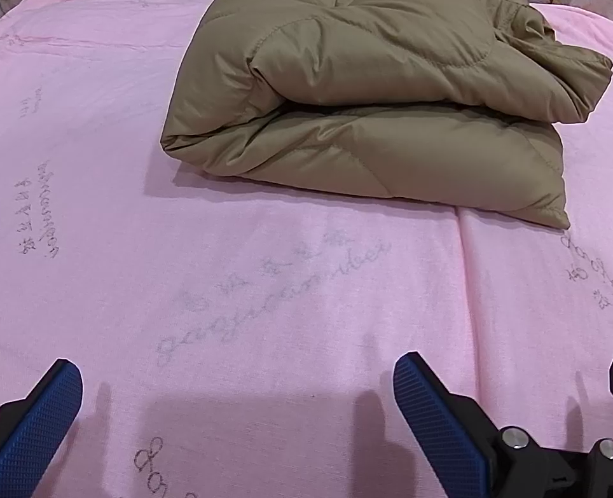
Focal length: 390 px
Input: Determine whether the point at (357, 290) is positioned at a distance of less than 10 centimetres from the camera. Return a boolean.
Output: False
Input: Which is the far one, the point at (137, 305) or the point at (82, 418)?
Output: The point at (137, 305).
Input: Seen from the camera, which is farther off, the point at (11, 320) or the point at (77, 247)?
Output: The point at (77, 247).
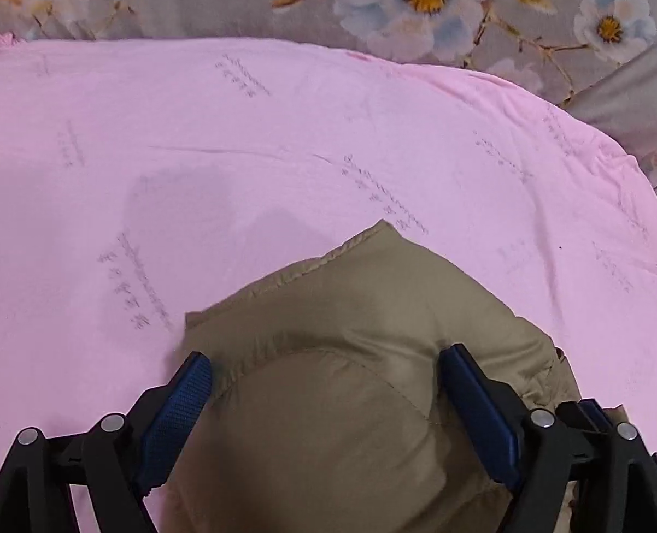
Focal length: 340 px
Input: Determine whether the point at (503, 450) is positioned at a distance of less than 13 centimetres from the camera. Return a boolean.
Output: True
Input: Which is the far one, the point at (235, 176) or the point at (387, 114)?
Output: The point at (387, 114).
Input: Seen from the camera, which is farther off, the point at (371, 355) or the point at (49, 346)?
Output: The point at (49, 346).
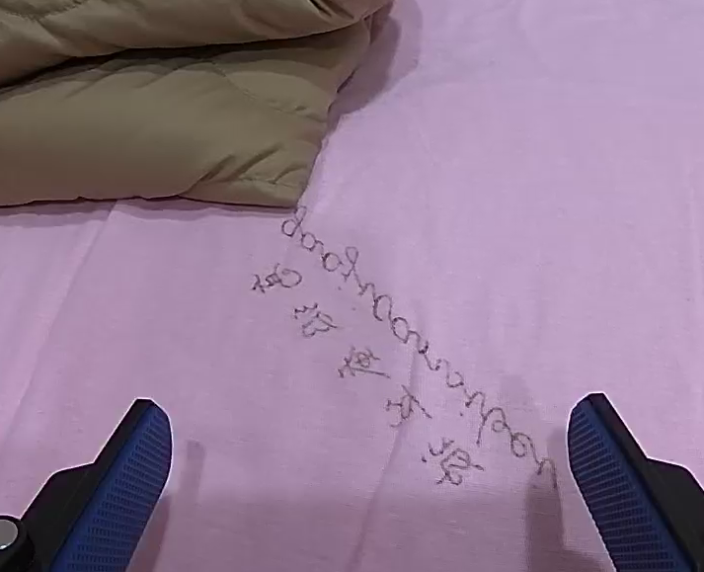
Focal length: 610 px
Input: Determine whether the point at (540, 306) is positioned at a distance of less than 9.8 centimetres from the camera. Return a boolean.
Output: False
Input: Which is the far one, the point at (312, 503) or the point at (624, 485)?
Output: The point at (312, 503).
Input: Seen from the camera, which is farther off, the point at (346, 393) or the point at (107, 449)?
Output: The point at (346, 393).
